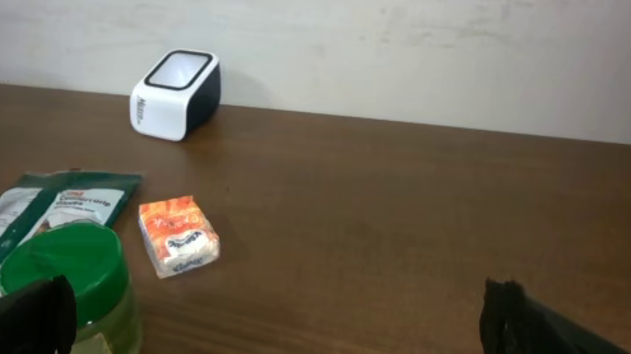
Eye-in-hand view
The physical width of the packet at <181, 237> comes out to fifty-three millimetres.
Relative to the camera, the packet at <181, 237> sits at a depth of three hundred thirty-seven millimetres.
